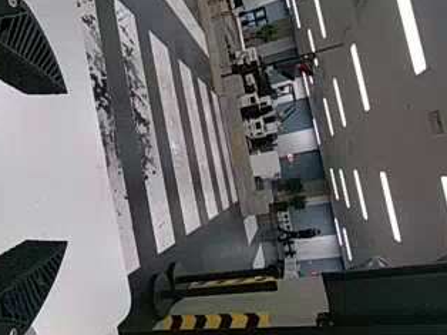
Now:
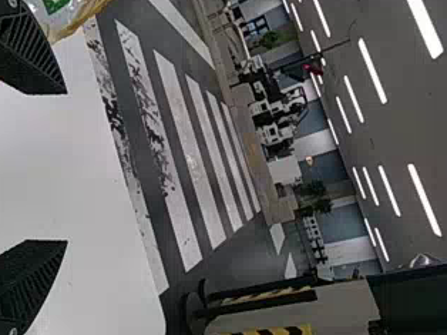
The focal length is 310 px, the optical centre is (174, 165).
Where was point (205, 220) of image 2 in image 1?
[182, 206]
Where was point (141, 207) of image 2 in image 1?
[120, 188]
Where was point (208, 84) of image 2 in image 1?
[200, 72]
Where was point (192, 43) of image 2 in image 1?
[189, 28]
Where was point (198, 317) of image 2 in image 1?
[165, 297]
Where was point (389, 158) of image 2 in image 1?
[364, 164]
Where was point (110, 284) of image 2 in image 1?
[83, 261]
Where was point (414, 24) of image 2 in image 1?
[404, 38]
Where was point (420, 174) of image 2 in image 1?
[390, 182]
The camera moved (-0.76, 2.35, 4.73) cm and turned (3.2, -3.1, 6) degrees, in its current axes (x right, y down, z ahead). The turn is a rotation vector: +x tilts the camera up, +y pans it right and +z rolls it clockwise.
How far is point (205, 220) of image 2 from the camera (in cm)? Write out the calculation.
In image 1: (182, 206)
Lens distortion: small
Corrected for the turn = (182, 206) rotated by (-3.2, 3.1, -6) degrees = (204, 222)
Parallax in y = 222 − 220 = 2 px, too small to triangulate
Depth ≈ 320.1 cm
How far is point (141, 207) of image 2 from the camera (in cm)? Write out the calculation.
In image 1: (120, 188)
Lens distortion: small
Corrected for the turn = (120, 188) rotated by (-3.2, 3.1, -6) degrees = (140, 210)
Parallax in y = 210 − 207 = 3 px, too small to triangulate
Depth ≈ 214.9 cm
